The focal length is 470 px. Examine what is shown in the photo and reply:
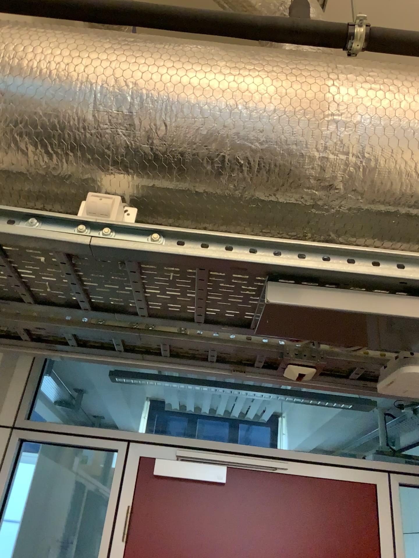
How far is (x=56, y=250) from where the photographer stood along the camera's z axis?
0.97 m

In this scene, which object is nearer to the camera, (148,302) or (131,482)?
(148,302)

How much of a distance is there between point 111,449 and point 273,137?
1.46m

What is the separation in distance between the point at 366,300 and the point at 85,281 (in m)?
0.64

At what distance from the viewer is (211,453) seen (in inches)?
71.9

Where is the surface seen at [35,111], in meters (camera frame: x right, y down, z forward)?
(-0.37, -0.35, 0.99)

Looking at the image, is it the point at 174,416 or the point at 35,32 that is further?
the point at 174,416

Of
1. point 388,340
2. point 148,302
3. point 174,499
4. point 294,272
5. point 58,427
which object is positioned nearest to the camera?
point 294,272

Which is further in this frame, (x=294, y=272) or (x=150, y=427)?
(x=150, y=427)

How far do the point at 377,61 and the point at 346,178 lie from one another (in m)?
0.33

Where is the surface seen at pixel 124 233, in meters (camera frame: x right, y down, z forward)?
(-0.17, -0.08, 0.95)

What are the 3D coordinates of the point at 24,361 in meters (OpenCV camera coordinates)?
(-0.77, 0.37, 1.94)

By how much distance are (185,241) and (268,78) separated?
15.8 inches

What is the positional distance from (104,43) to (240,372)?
101 centimetres

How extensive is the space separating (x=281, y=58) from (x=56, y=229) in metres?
0.64

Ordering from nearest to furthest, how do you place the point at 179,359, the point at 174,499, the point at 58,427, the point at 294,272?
the point at 294,272 → the point at 179,359 → the point at 174,499 → the point at 58,427

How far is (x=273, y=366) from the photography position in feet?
4.70

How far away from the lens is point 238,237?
96 centimetres

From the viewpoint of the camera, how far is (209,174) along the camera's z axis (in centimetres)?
101

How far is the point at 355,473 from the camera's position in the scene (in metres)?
1.84

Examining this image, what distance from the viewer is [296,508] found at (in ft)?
5.81

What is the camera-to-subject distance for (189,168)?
100 centimetres

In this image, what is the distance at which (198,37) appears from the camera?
3.63ft
